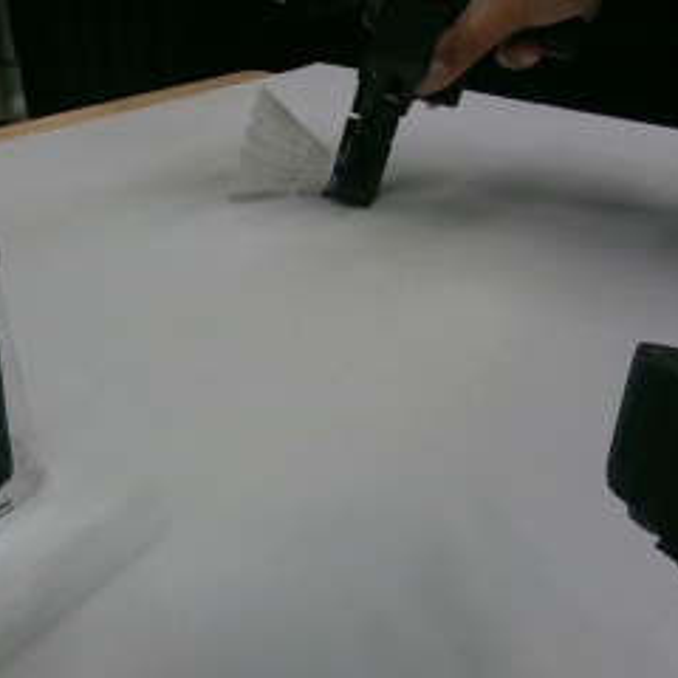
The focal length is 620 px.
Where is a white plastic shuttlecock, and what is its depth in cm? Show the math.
Location: (286, 159)
Endpoints: (247, 135), (330, 163)
Span in pixels = √((330 − 247)² + (163 − 135)²) = 88 px
True span ≈ 5.4 cm
Distance from the camera = focal length × true span ÷ span in pixels = 620 × 5.4 ÷ 88 = 38.0 cm
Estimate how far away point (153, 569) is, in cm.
16.8
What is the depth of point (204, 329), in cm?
26.1
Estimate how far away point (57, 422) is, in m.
0.21
